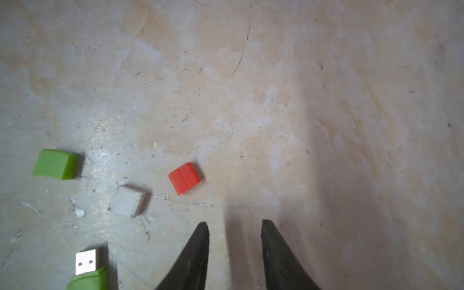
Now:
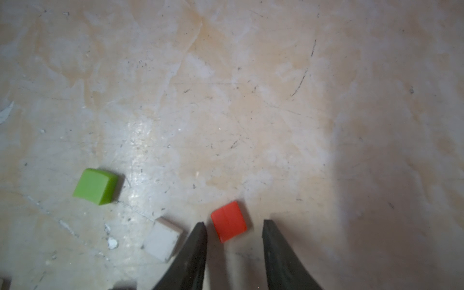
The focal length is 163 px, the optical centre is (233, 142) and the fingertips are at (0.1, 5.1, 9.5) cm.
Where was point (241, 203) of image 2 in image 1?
[194, 164]
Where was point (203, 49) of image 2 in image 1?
[151, 35]
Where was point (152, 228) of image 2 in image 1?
[117, 193]
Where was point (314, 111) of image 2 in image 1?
[250, 86]
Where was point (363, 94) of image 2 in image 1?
[287, 70]
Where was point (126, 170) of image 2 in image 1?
[85, 148]
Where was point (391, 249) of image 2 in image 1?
[308, 183]
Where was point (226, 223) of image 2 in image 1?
[182, 181]
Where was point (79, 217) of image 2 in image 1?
[41, 195]
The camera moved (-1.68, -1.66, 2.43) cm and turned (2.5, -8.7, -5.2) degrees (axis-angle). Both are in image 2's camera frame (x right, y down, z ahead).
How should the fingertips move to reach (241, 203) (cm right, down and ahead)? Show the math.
Same point in image 1: (194, 164)
Lens distortion: small
Without the rotation = (194, 164) rotated by (-2.5, 8.7, 5.2) degrees = (217, 168)
Disparity in y = 168 − 203 = -35 px
Pixels from centre = 168 − 142 = 26 px
Depth = (focal length × move down − pixels from centre × move ahead) / disparity = (163 × (-1.66) − 26 × 2.43) / (-35) = (-270.58 − 63.18) / (-35) = -333.76 / (-35) = 9.5 cm
Right of the camera ≈ 0.4 cm
Down from the camera ≈ 3.3 cm
Offset = (right, down, depth) − fingertips = (0.4, 3.3, 9.5) − (0.1, 5.1, 9.5) = (0.3, -1.8, 0.0) cm
Between the fingers? maybe
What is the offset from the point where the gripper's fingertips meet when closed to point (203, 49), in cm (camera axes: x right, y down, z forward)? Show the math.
Same point in image 1: (151, 35)
Lens distortion: small
Without the rotation = (151, 35) rotated by (-2.5, 8.7, 5.2) degrees = (190, 45)
Disparity in x = 190 − 203 = -13 px
Pixels from centre = 190 − 233 = -43 px
Depth = (focal length × move right − pixels from centre × move ahead) / disparity = (163 × (-1.68) − (-43) × 2.43) / (-13) = (-273.84 − (-104.49)) / (-13) = -169.35 / (-13) = 13.0 cm
Right of the camera ≈ -2.4 cm
Down from the camera ≈ -6.9 cm
Offset = (right, down, depth) − fingertips = (-2.4, -6.9, 13.0) − (0.1, 5.1, 9.5) = (-2.5, -12.0, 3.5) cm
Between the fingers? no
